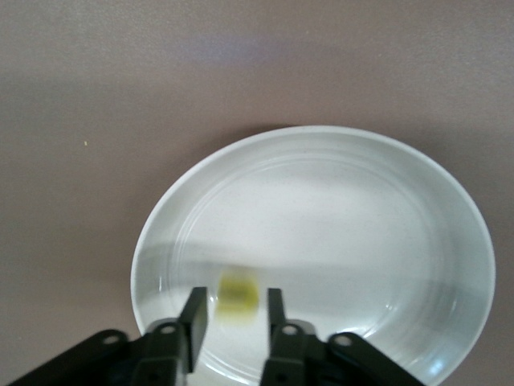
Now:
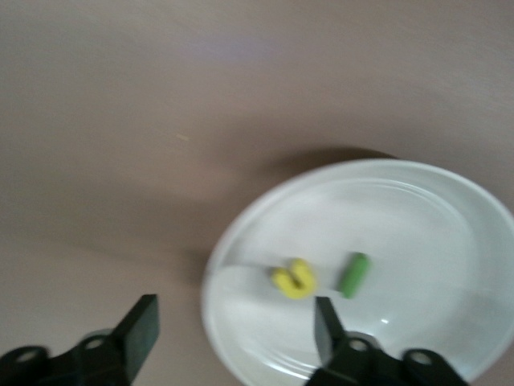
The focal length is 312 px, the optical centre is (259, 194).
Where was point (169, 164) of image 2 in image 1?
[77, 175]
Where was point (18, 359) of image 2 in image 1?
on the gripper
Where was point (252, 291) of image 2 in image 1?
hidden
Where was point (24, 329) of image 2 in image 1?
out of view
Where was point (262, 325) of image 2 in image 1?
[212, 336]
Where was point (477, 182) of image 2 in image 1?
[412, 142]
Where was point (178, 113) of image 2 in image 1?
[73, 119]
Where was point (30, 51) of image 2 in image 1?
out of view
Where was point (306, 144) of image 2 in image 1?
[212, 130]
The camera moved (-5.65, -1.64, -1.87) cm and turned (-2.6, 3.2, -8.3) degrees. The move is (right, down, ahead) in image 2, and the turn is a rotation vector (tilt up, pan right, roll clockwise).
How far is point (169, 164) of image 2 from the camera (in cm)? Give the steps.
In image 1: (77, 175)
Lens distortion: small
With the camera's turn undone = (77, 175) rotated by (2.6, -3.2, 8.3) degrees = (58, 131)
Shift in x = 58 - 169 = -111 px
Pixels from centre = 58 - 259 = -201 px
Depth = (focal length * move right - pixels from centre * move ahead) / shift = (312 * (-5.65) - (-201) * (-1.87)) / (-111) = (-1762.8 - 375.87) / (-111) = -2138.67 / (-111) = 19.3 cm
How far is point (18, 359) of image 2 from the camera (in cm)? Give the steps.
In image 1: it moves with the camera, so can't triangulate
Depth by eye ~ 9.8 cm
